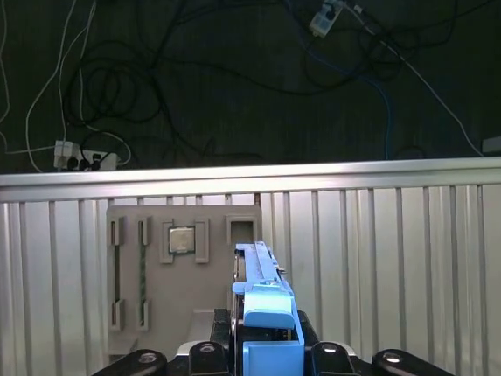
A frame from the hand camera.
[request] What depth does the camera see the square silver processor chip at? Answer in a sentence.
[reply] In camera coordinates, the square silver processor chip has a depth of 0.454 meters.
[request] Let's figure out how wide the square silver processor chip is. Answer in a sentence.
[reply] A gripper closing on the square silver processor chip needs an opening of about 0.033 meters.
